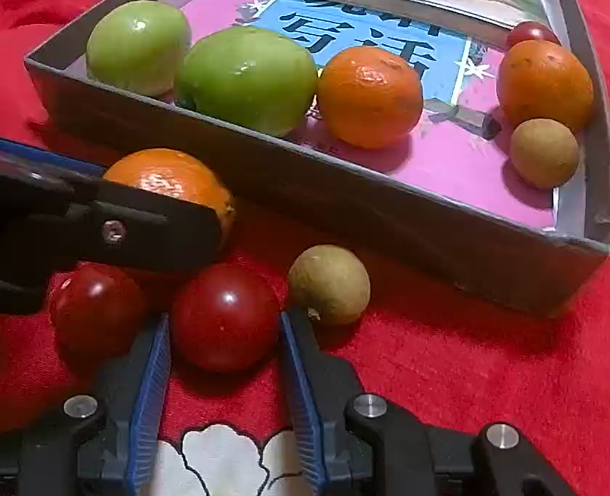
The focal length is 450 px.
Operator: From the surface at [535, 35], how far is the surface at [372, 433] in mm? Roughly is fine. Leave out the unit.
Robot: 195
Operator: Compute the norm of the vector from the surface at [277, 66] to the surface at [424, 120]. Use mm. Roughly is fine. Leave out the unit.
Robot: 67
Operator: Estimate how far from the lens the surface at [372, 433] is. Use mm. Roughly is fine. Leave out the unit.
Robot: 77
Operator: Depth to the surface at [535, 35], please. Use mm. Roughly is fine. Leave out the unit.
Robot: 177
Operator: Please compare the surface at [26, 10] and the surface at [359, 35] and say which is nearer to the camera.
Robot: surface at [359, 35]
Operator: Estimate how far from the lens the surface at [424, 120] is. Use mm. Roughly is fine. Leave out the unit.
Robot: 169
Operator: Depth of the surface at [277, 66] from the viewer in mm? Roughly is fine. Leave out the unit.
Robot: 134
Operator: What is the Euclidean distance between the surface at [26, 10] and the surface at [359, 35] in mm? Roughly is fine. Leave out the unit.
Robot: 253
